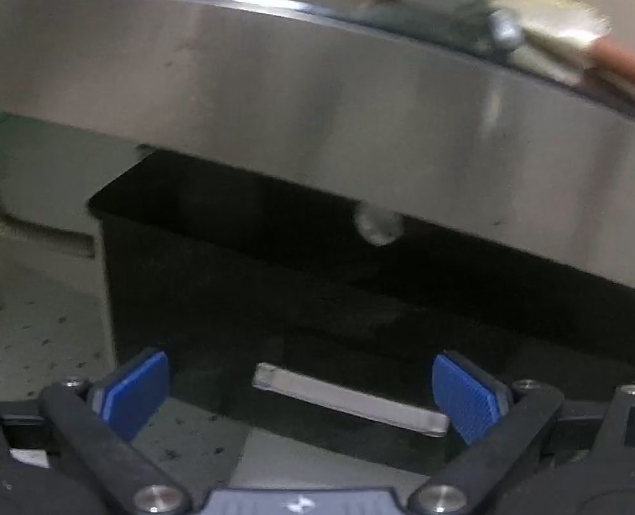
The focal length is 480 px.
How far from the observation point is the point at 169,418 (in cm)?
84.0

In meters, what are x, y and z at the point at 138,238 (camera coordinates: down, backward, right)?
(-0.013, -0.333, -0.129)

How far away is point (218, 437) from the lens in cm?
81.0

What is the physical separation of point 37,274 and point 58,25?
1132mm

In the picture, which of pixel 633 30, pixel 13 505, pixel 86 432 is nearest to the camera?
pixel 13 505

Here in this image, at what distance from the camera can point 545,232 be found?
0.402ft

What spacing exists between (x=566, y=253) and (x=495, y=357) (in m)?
0.171

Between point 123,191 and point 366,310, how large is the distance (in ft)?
0.680

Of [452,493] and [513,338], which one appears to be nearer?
[452,493]

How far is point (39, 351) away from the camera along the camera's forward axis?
2.953 ft

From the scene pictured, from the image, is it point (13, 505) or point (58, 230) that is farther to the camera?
point (58, 230)

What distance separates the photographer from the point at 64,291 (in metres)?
1.054

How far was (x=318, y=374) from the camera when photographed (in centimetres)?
33.6

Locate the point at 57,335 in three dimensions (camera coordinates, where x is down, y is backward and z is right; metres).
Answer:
(0.177, -0.950, -0.573)

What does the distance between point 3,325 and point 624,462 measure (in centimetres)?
114.6

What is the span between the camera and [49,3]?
4.66 inches

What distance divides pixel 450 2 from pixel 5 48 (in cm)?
21.0

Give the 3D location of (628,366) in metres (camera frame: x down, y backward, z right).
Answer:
(0.069, -0.252, 0.195)

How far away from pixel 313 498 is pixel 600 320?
295 millimetres

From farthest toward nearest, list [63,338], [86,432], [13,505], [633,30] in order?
[63,338], [633,30], [86,432], [13,505]

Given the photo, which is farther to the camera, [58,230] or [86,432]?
[58,230]

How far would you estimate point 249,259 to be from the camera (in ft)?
1.001

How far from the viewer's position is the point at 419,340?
0.956 ft
